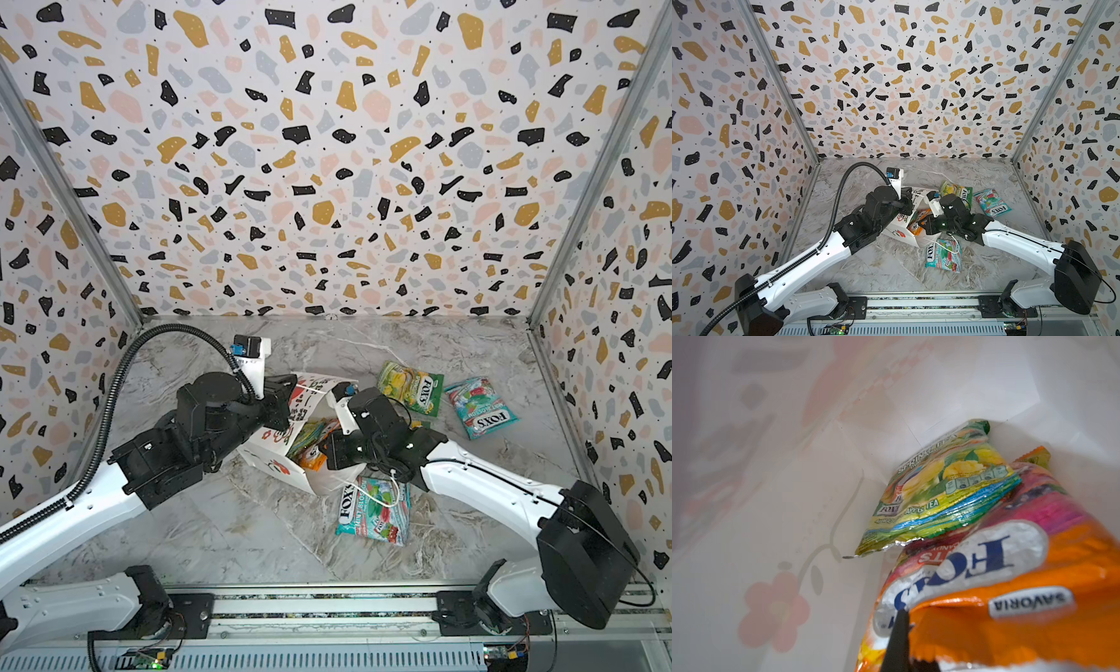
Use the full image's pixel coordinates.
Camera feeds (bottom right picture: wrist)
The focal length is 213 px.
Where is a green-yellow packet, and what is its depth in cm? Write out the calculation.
Position in the image: (942, 493)
Edges: (864, 532), (1000, 454)
Size in the image = sqrt((1000 - 864)^2 + (532 - 454)^2) = 157 px
Physical size ≈ 14.2 cm
Distance from the camera = focal length * physical size / size in the image = 213 * 14.2 / 157 = 19.3 cm
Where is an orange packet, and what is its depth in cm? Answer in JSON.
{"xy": [1021, 606], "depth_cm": 7.4}
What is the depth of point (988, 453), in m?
0.18
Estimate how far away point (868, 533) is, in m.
0.21
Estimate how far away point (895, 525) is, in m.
0.19
